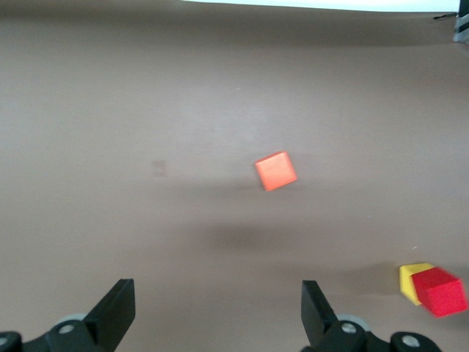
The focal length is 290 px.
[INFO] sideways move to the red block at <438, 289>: 31.2 cm to the right
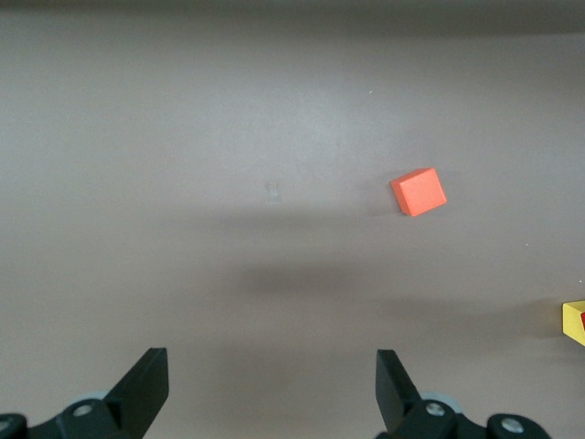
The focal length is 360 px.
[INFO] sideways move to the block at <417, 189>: 16.7 cm to the right
